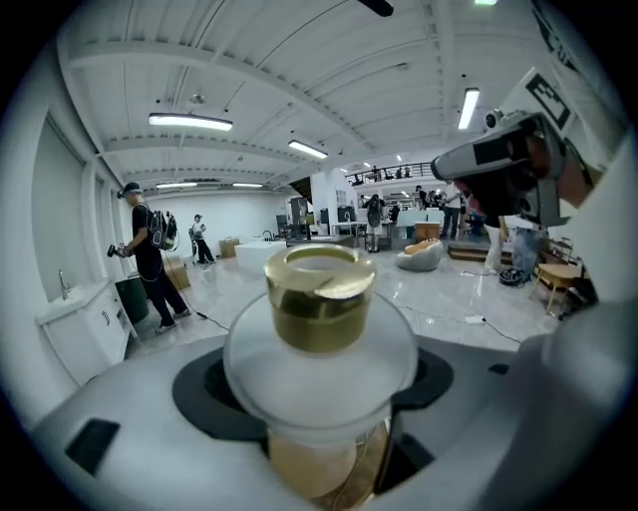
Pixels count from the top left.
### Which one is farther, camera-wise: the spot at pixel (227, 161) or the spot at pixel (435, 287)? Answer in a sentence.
Between the spot at pixel (435, 287) and the spot at pixel (227, 161), the one that lies farther from the camera is the spot at pixel (227, 161).

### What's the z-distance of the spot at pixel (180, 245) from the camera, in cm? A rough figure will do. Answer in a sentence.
Looking through the camera, the spot at pixel (180, 245) is about 419 centimetres away.

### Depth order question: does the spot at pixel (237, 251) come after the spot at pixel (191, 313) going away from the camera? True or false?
true

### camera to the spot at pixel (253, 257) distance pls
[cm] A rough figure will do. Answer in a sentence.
Looking through the camera, the spot at pixel (253, 257) is about 322 centimetres away.

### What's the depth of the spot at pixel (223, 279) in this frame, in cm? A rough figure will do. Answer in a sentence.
Looking through the camera, the spot at pixel (223, 279) is about 304 centimetres away.

